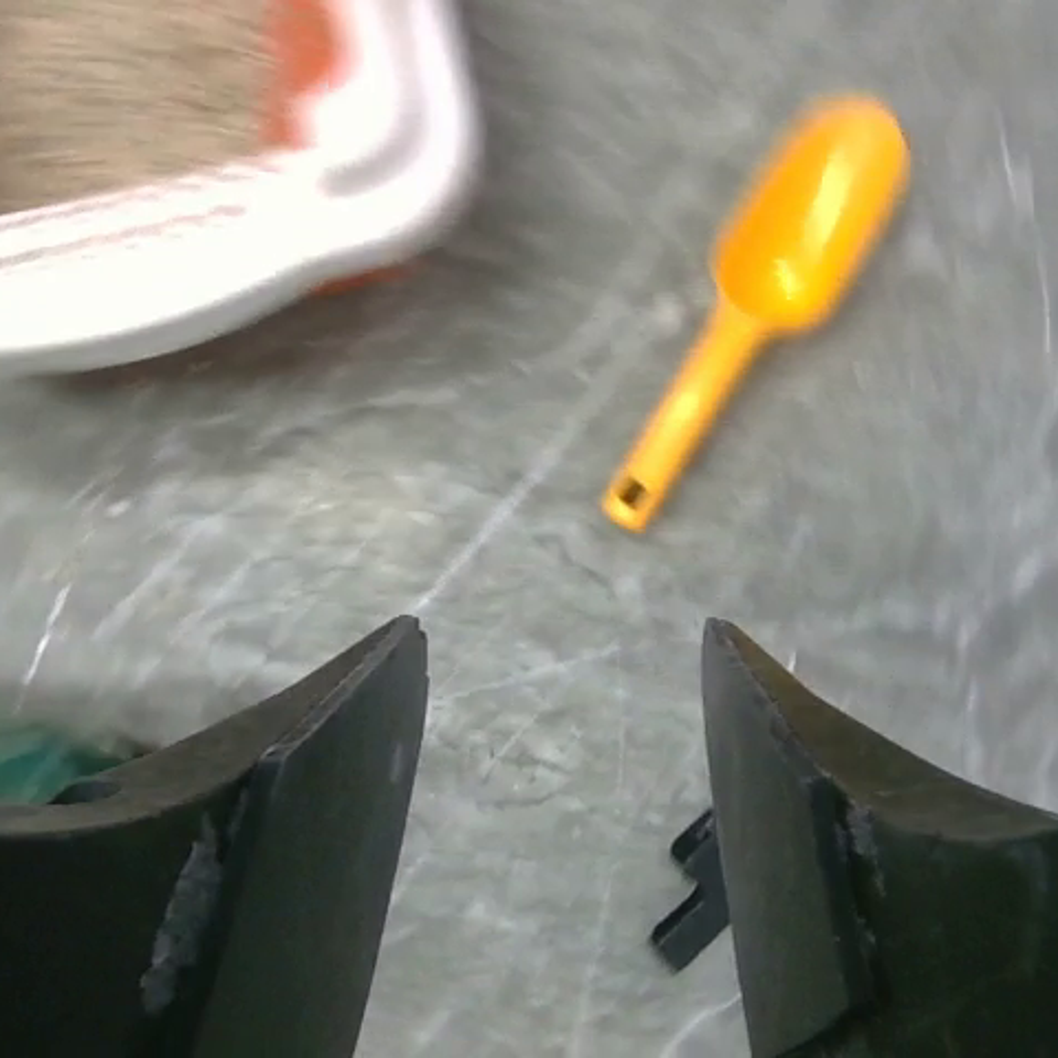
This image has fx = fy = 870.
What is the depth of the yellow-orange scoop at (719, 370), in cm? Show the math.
True size ≈ 23.1 cm
Opposite edges: (625, 528), (879, 104)
Size in pixels = √((879 − 625)² + (528 − 104)²) = 494 px
Depth = focal length × true size ÷ size in pixels = 870 × 23.1 ÷ 494 = 40.7 cm
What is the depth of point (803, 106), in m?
0.460
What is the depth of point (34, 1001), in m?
0.050
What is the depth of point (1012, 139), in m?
0.466
